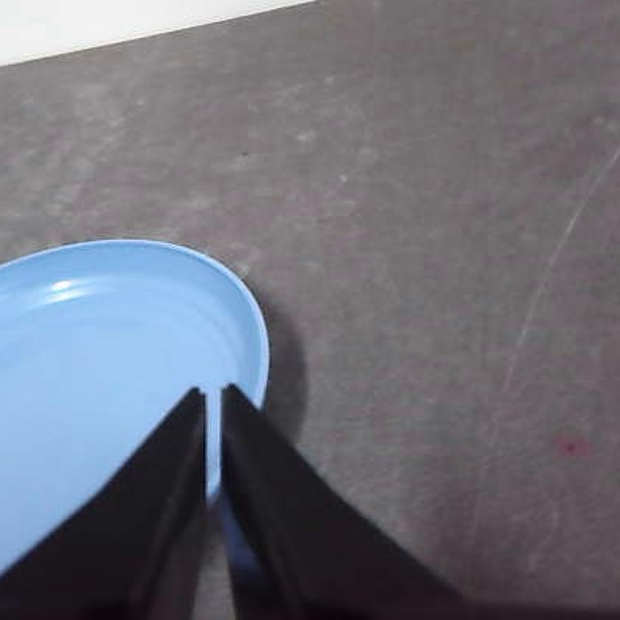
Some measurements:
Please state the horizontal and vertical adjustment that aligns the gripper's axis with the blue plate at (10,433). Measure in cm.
In the tool frame, pointing the fingers straight at the blue plate at (10,433) calls for a shift of 8.4 cm to the left and 11.2 cm down.
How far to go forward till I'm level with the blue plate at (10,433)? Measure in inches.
Along the gripper's pointing direction, the blue plate at (10,433) lies ahead of the fingertips by 5.7 in.
